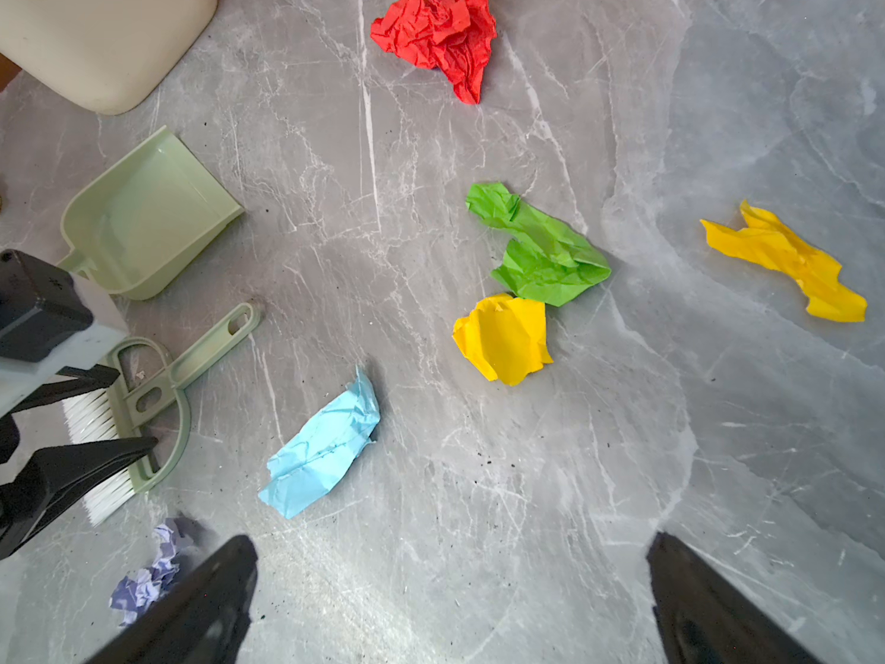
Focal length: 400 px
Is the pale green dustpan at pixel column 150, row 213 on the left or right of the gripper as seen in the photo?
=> left
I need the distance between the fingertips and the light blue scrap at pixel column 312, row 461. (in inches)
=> 7
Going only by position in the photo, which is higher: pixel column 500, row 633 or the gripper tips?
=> the gripper tips
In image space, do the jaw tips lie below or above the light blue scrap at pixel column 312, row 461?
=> below
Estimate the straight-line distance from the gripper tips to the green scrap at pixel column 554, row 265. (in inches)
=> 7
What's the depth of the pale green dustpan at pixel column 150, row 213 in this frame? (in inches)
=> 13
